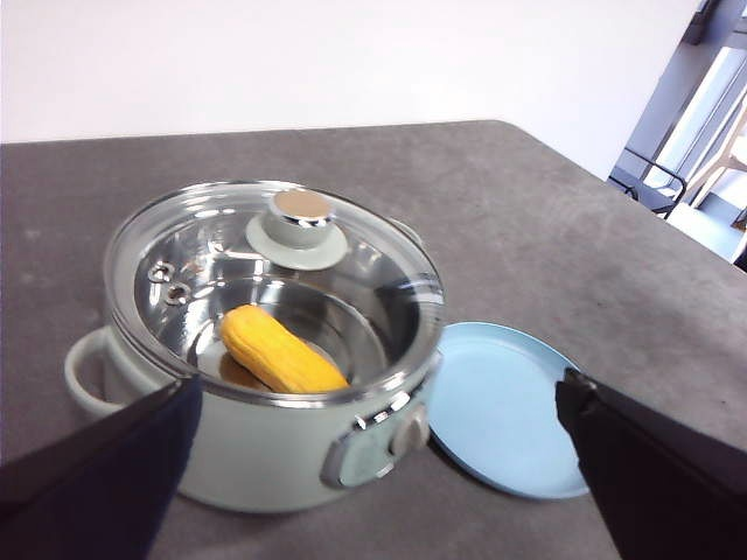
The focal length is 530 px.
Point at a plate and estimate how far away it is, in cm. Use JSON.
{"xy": [491, 411], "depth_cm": 50.3}
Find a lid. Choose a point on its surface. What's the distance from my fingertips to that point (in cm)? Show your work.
Where the fingertips would meet: pixel (381, 387), depth: about 13.3 cm
Lid: pixel (348, 282), depth: about 48.1 cm
Ahead = object depth - fingertip depth = 48.1 - 13.3 = 34.8 cm
Right of the fingertips: about -3.0 cm
Down from the fingertips: about -2.5 cm
Straight-line distance = sqrt(ahead^2 + right^2 + down^2) = sqrt(34.8^2 + (-3.0)^2 + (-2.5)^2) = 35.0 cm
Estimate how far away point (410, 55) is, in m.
0.97
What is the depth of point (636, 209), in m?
0.98
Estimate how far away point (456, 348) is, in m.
0.56
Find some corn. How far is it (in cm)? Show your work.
Pixel: (255, 338)
Edges: (262, 381), (296, 338)
Size in the image = sqrt((296 - 262)^2 + (381 - 338)^2) = 55 px
Physical size: about 4.1 cm
Depth = focal length * physical size / size in the image = 530 * 4.1 / 55 = 39.5 cm
